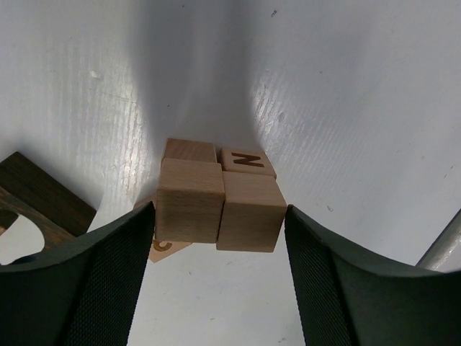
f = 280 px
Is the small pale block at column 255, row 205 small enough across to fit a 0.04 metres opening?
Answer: yes
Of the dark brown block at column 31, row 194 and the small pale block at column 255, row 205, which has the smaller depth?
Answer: It looks like the small pale block is nearer.
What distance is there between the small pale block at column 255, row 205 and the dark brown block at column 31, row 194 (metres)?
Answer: Roughly 0.126 metres in a straight line.
